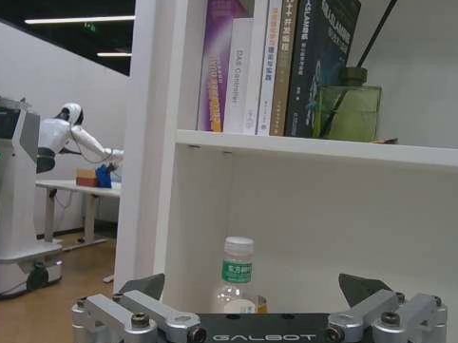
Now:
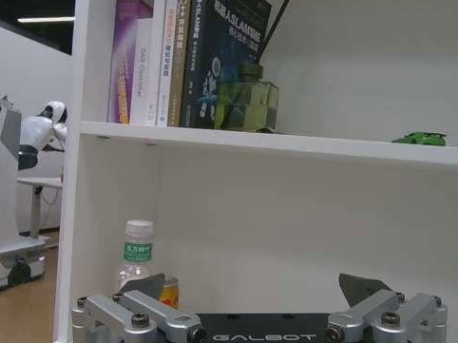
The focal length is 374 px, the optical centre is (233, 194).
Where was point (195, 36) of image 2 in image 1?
[303, 37]
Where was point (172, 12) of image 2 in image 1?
[276, 11]
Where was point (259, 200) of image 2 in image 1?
[345, 212]
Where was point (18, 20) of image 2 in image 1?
[25, 21]
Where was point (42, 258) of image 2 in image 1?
[59, 263]
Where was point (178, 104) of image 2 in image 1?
[282, 110]
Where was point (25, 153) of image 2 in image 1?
[42, 156]
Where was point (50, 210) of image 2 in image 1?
[65, 213]
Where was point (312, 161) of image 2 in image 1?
[406, 172]
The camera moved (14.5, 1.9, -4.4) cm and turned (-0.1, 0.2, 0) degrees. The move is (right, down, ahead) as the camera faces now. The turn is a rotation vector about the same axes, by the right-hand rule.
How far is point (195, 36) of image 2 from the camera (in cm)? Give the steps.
Same point in image 1: (303, 37)
Lens distortion: small
Corrected for the turn = (303, 37) rotated by (0.1, -0.2, 0) degrees = (302, 36)
Shift in x = 302 - 195 = 107 px
Pixels from centre = 302 - 233 = 69 px
Depth = (focal length * move right - pixels from centre * move ahead) / shift = (374 * 14.5 - 69 * (-4.4)) / 107 = (5423 - (-303.6)) / 107 = 5726.6 / 107 = 53.5 cm
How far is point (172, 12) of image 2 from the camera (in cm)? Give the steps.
Same point in image 1: (276, 11)
Lens distortion: small
Corrected for the turn = (276, 11) rotated by (0.1, -0.2, 0) degrees = (275, 10)
Shift in x = 275 - 172 = 103 px
Pixels from centre = 275 - 233 = 42 px
Depth = (focal length * move right - pixels from centre * move ahead) / shift = (374 * 14.5 - 42 * (-4.4)) / 103 = (5423 - (-184.8)) / 103 = 5607.8 / 103 = 54.4 cm
